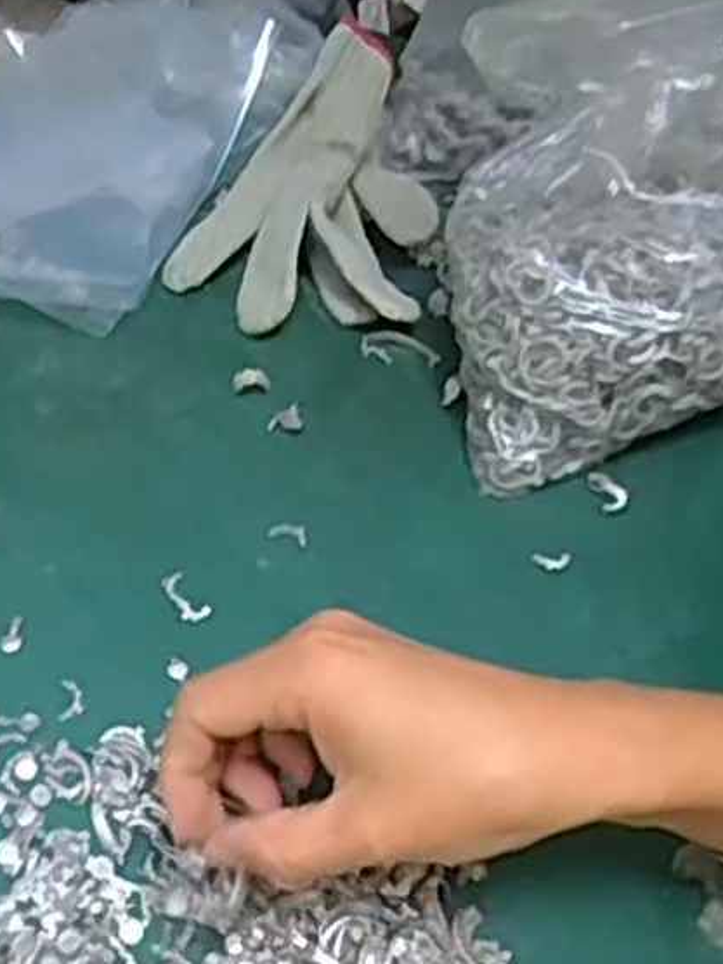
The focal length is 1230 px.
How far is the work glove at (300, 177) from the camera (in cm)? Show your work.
Endpoints: (361, 27), (172, 291)
True span ≈ 16.5 cm
Span in the image = √((361 - 172)² + (291 - 27)²) = 325 px
Depth = focal length × true span / span in the image = 1230 × 16.5 / 325 = 62.4 cm
